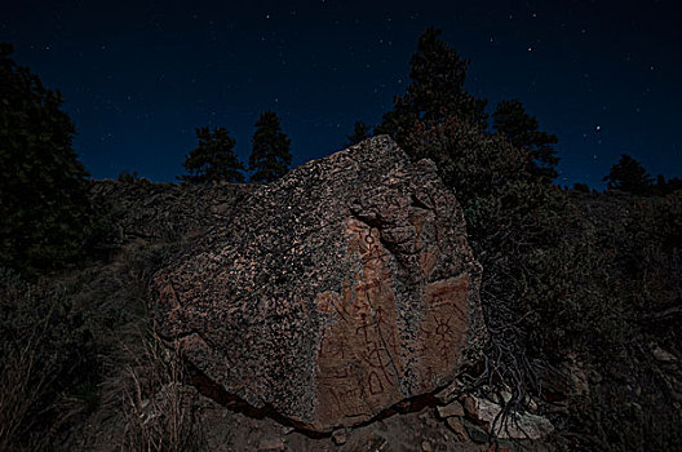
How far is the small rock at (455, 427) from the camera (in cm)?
253.9
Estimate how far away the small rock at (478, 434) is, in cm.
249.8
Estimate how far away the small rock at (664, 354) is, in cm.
329.5
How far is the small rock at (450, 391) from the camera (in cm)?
268.9
